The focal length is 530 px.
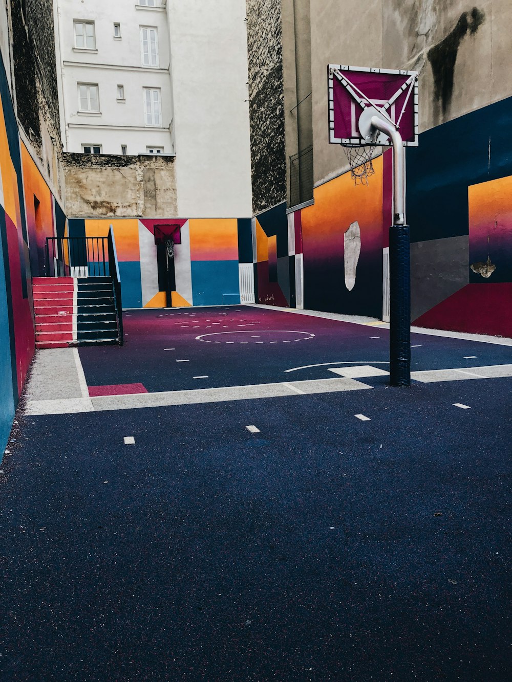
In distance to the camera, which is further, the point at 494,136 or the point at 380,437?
the point at 494,136

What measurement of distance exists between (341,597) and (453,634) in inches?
17.0

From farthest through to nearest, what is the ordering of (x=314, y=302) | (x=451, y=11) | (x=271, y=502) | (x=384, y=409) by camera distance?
(x=314, y=302) > (x=451, y=11) > (x=384, y=409) > (x=271, y=502)

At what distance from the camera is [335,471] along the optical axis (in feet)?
11.3

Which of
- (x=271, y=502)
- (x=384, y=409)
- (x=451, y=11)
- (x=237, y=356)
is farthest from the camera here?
(x=451, y=11)

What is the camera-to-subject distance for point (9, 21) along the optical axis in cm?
855

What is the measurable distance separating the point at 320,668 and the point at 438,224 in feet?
32.9

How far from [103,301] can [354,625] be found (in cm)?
1031

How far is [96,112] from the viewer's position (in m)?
23.5

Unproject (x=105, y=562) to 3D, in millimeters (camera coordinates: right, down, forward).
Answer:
(-686, 1009, 2404)

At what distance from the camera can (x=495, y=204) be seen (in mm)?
9070

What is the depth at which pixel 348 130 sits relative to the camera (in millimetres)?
6047

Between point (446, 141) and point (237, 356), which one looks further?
point (446, 141)

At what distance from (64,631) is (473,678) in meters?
1.41

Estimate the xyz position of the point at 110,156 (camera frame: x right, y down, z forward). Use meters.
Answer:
(-5.73, -7.27, 20.72)

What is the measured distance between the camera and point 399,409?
4.86 m

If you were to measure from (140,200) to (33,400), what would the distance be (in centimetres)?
1721

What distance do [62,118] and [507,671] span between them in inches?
986

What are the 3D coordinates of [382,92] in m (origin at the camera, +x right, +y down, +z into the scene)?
(1.46, -2.86, 6.07)

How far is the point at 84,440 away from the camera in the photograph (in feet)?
13.7

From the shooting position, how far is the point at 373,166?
12.7 m

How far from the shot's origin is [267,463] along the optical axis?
361 centimetres

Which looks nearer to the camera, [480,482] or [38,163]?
[480,482]
